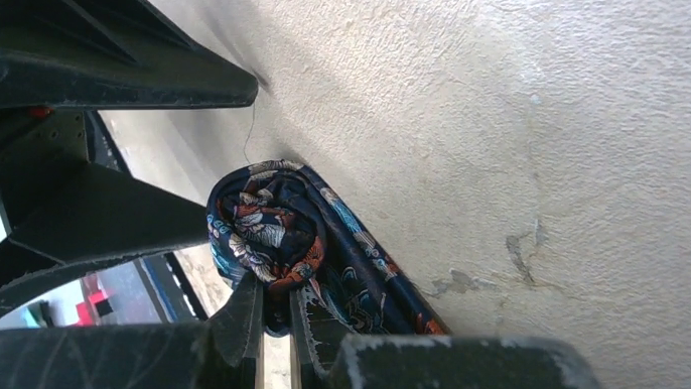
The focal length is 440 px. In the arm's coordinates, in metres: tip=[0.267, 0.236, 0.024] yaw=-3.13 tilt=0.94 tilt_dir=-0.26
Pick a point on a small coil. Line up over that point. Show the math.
Small coil: at (270, 222)
Where the gripper would land: (329, 253)
Error right in the image ≈ -0.005 m
Error up in the image ≈ 0.022 m
Image right, in the arm's axes = (cos(yaw), sin(yaw)) = (cos(-3.13), sin(-3.13)) = (-1.000, -0.012)
Image up, in the arm's axes = (-sin(yaw), cos(yaw)) = (0.012, -1.000)
Move = error right * image right + error up * image up = -0.005 * (-1.000, -0.012) + 0.022 * (0.012, -1.000) = (0.005, -0.022) m
Target = tip + move = (0.267, 0.236) + (0.005, -0.022) = (0.272, 0.214) m
Length of the move = sqrt(0.005^2 + (-0.022)^2) = 0.023 m
Lined up before the move (within 0.02 m)? 0.023 >= 0.02, so no
